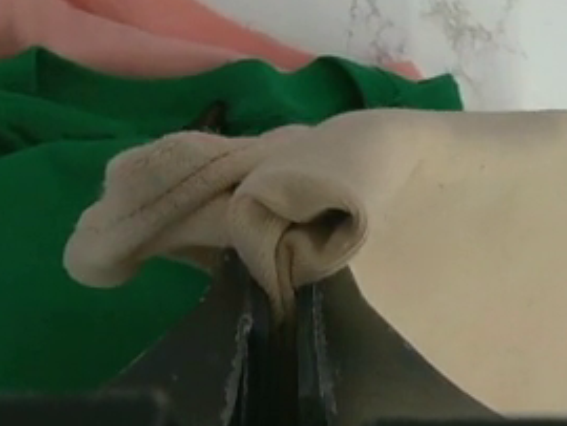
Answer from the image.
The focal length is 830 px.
Q: Depth reading at the spot at pixel (353, 154)?
A. 3.2in
B. 5.0in
A: B.
Q: How far does the spot at pixel (141, 202) lie from the point of view of this shot?
A. 3.6in
B. 7.7in
C. 5.3in
D. 11.3in
A: C.
Q: How far into the scene is the spot at pixel (3, 382), counting from the camera?
A. 2.5in
B. 4.8in
C. 9.1in
A: C.
Q: Give me the range from the camera to the spot at pixel (173, 84).
A. 5.7in
B. 11.7in
A: B.
Q: What depth does the camera see the spot at pixel (313, 326) at?
A. 1.1in
B. 4.0in
C. 2.6in
D. 1.7in
A: B.
Q: Where along the depth axis is the spot at pixel (32, 124), counting from the camera?
A. 18.1in
B. 10.4in
A: B.
Q: depth from camera for the spot at pixel (513, 55)
A. 16.2in
B. 97.4in
C. 29.5in
D. 53.6in
A: A.
